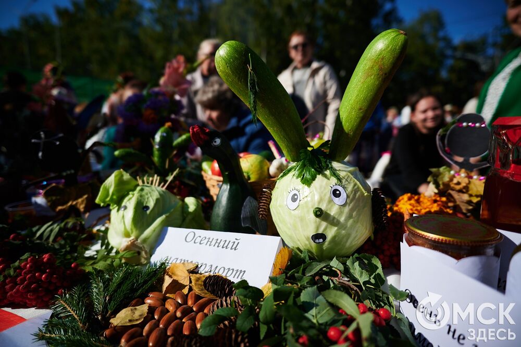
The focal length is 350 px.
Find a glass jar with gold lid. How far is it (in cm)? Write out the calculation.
Pixel: (451, 235)
Opposite edges: (406, 228), (499, 242)
Span in pixels = √((499 − 406)² + (242 − 228)²) = 94 px
True span ≈ 9.2 cm
Distance = focal length × true span / span in pixels = 350 × 9.2 / 94 = 34.3 cm
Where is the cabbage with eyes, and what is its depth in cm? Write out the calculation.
Pixel: (324, 211)
Opposite edges: (271, 212), (371, 210)
Span in pixels = √((371 − 271)² + (212 − 210)²) = 100 px
True span ≈ 12.1 cm
Distance = focal length × true span / span in pixels = 350 × 12.1 / 100 = 42.4 cm
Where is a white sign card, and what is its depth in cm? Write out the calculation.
Pixel: (221, 252)
Opposite edges: (158, 243), (273, 261)
Span in pixels = √((273 − 158)² + (261 − 243)²) = 116 px
True span ≈ 15.1 cm
Distance = focal length × true span / span in pixels = 350 × 15.1 / 116 = 45.6 cm
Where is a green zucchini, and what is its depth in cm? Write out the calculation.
Pixel: (367, 89)
Opposite edges: (332, 159), (397, 29)
Span in pixels = √((397 − 332)² + (159 − 29)²) = 145 px
True span ≈ 17.6 cm
Distance = focal length × true span / span in pixels = 350 × 17.6 / 145 = 42.5 cm
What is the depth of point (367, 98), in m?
0.426
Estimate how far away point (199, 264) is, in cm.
46.0
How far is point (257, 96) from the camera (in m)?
0.419
